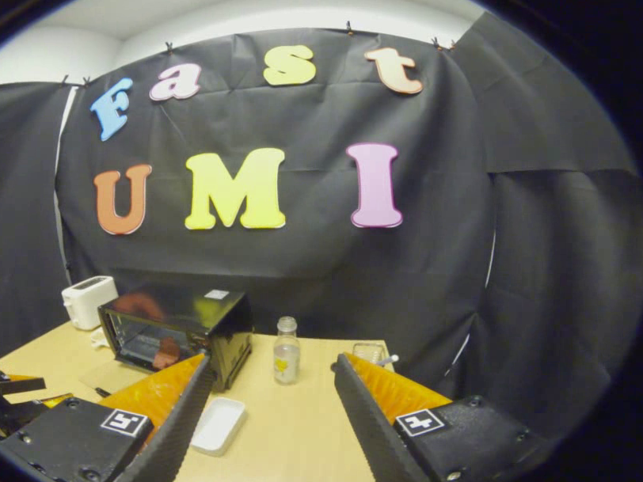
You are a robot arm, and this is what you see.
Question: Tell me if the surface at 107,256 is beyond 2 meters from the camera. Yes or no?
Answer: no

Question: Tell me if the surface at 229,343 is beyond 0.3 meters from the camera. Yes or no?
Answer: yes

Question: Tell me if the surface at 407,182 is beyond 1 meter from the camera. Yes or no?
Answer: no

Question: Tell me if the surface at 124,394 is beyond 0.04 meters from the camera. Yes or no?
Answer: yes

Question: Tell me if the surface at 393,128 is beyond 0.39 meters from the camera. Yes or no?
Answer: yes

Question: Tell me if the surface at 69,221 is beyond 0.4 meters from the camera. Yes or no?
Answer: yes

